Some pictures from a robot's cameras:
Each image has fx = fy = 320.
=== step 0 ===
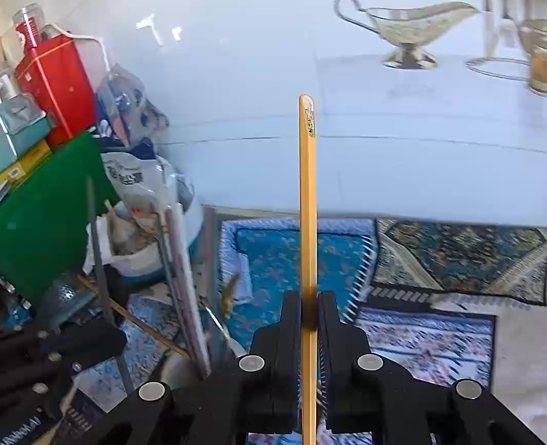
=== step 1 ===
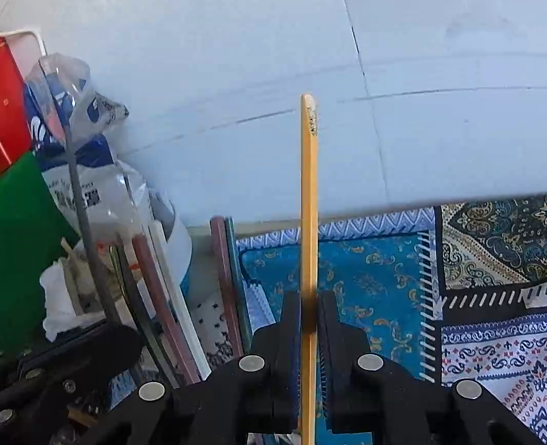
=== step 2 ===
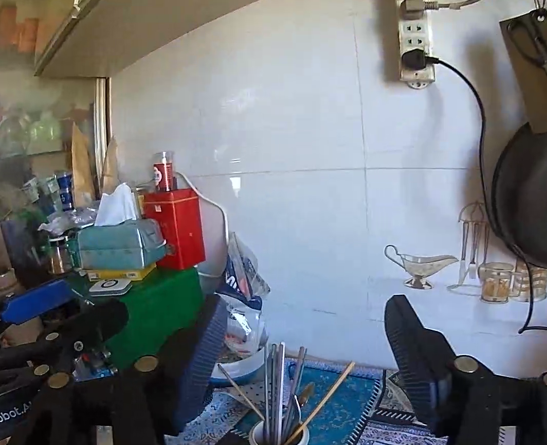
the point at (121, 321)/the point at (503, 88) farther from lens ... the point at (503, 88)
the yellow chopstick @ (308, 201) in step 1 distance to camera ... 4.8 in
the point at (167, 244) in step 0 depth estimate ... 11.5 in
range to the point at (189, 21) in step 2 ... 25.4 in
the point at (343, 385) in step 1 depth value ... 2.8 in
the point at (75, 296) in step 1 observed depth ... 12.0 in
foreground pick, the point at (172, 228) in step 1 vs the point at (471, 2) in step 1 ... the point at (471, 2) in step 1
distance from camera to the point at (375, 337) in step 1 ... 10.5 in
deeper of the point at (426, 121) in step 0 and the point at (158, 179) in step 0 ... the point at (158, 179) in step 0
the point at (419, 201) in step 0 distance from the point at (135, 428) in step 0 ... 14.9 in
